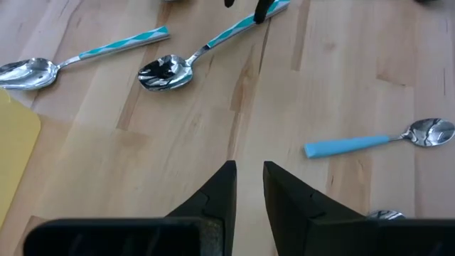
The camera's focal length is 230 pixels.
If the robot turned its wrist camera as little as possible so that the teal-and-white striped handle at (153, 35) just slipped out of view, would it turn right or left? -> Right
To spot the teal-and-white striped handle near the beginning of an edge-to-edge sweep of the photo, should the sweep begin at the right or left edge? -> Left
